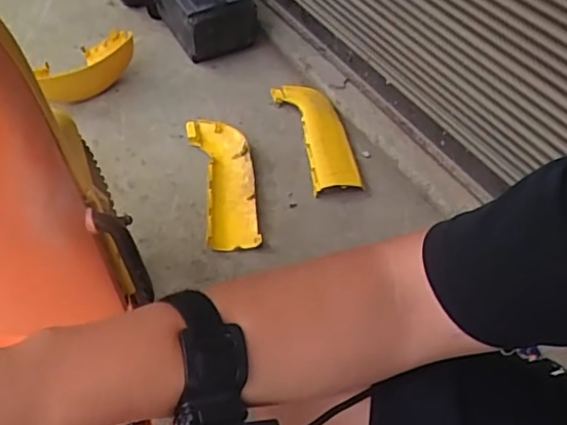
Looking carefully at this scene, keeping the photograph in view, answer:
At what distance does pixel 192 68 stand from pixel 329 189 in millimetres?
702

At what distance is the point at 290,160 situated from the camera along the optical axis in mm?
1356

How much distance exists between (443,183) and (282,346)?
3.203ft

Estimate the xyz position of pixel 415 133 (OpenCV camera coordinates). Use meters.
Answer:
(0.304, -0.181, 1.334)

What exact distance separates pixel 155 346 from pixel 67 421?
5.4cm

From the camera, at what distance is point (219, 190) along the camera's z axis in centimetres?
128.1

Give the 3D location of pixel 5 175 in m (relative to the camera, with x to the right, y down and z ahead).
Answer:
(-0.242, -0.033, 0.506)

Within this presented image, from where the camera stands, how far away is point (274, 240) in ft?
3.917

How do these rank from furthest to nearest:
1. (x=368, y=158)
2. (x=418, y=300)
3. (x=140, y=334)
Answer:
1. (x=368, y=158)
2. (x=418, y=300)
3. (x=140, y=334)

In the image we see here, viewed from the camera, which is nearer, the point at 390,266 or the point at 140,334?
the point at 140,334

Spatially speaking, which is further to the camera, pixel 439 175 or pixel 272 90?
pixel 272 90

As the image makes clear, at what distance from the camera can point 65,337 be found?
0.297 metres

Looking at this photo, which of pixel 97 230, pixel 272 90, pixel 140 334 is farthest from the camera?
pixel 272 90

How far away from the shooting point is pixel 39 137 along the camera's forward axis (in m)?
0.519

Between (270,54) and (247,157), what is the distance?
1.706 ft

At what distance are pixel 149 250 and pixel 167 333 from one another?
2.903 feet

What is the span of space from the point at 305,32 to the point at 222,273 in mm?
938

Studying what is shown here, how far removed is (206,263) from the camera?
1.167 metres

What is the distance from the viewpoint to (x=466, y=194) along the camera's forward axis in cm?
122.5

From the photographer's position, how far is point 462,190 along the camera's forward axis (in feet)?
4.028

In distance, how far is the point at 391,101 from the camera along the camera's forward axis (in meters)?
1.416

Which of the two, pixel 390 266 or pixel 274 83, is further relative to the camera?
pixel 274 83

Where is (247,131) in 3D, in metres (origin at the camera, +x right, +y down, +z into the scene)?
(-0.091, -0.201, 1.445)
